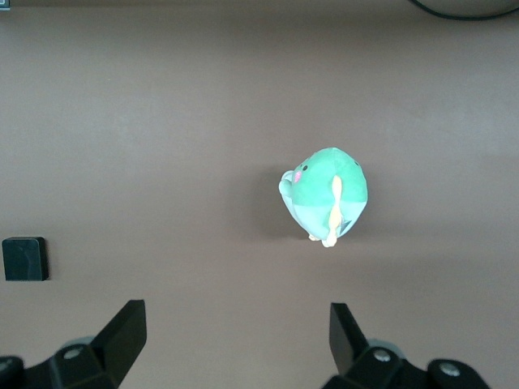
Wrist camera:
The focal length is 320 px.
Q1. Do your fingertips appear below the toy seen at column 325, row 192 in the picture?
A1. yes

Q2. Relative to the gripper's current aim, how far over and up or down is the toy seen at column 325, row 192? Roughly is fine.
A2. 0.09 meters to the right, 0.04 meters up

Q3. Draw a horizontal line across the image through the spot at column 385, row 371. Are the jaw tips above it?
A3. yes

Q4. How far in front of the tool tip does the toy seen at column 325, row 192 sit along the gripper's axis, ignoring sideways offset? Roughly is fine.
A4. 0.24 meters

